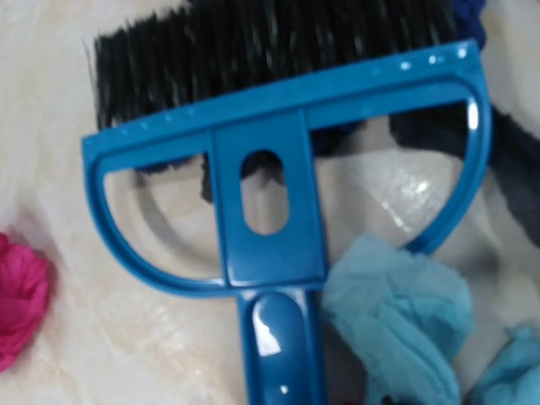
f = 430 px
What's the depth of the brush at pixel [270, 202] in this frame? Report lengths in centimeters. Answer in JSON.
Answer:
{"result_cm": 12.0}
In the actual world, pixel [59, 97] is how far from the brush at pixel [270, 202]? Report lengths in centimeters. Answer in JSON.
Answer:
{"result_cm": 9.3}
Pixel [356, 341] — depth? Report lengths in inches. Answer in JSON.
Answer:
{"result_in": 3.5}
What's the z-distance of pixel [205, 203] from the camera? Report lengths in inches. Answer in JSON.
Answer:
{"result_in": 4.9}
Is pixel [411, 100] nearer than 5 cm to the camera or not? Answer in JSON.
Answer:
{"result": false}
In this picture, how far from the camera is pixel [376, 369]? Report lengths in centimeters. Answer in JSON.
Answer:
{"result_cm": 8.8}
